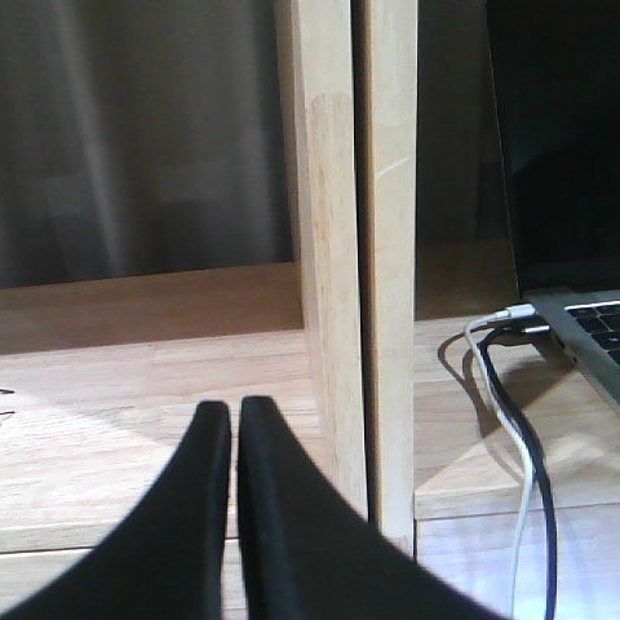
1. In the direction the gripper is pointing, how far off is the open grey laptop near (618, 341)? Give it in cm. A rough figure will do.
25
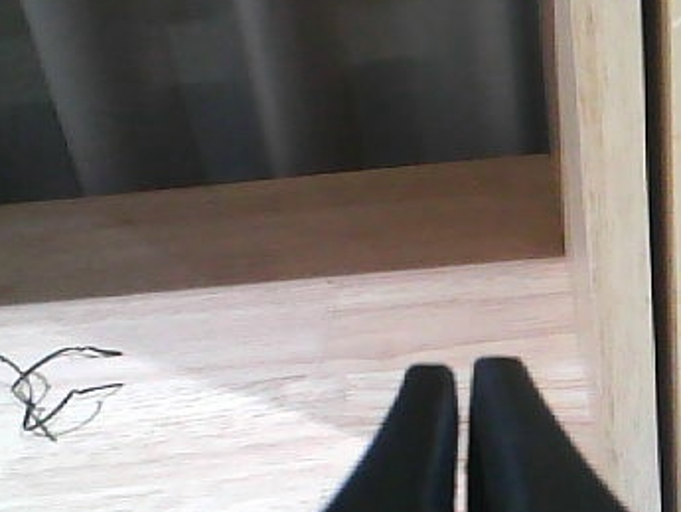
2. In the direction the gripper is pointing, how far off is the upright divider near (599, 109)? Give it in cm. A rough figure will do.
14
